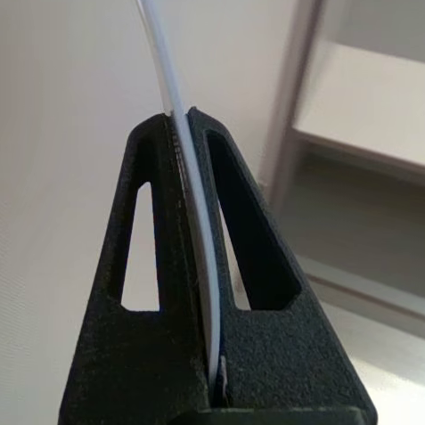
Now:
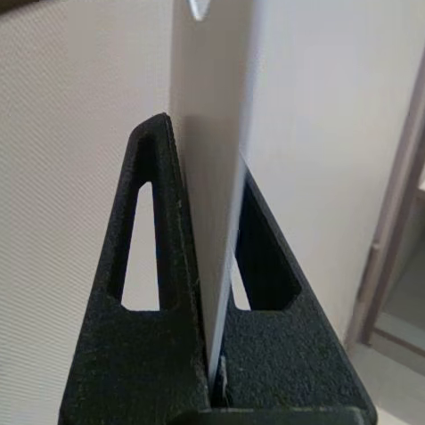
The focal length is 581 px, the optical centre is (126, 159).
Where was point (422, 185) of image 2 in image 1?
[298, 126]
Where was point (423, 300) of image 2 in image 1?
[301, 232]
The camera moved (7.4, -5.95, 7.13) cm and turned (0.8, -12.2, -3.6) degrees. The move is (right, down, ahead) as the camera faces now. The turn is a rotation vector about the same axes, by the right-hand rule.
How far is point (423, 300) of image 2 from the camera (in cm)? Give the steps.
Match in image 1: (301, 232)
Lens distortion: small
Without the rotation = (301, 232) rotated by (-0.8, 12.2, 3.6) degrees = (442, 264)
Parallax in y = 264 - 300 = -36 px
Pixels from centre = 264 - 159 = 105 px
Depth = (focal length · move down - pixels from centre · move ahead) / parallax = (581 · (-5.95) - 105 · 7.13) / (-36) = (-3456.95 - 748.65) / (-36) = -4205.6 / (-36) = 116.8 cm
